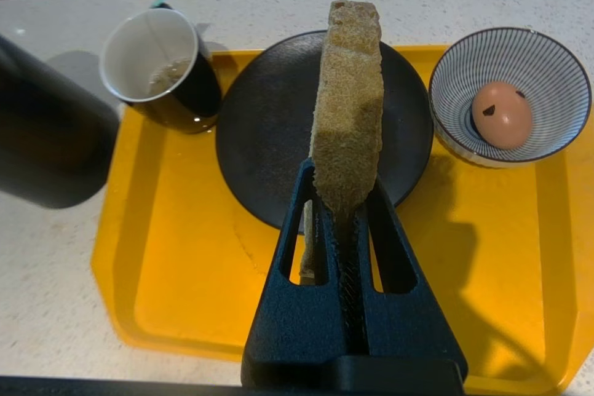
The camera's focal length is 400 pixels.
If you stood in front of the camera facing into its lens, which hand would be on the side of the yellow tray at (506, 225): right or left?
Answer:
Left.
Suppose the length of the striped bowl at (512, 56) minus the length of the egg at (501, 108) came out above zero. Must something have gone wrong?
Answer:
No.
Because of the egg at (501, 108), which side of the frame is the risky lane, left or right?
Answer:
Right.
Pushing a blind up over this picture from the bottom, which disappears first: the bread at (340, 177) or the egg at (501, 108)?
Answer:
The bread.
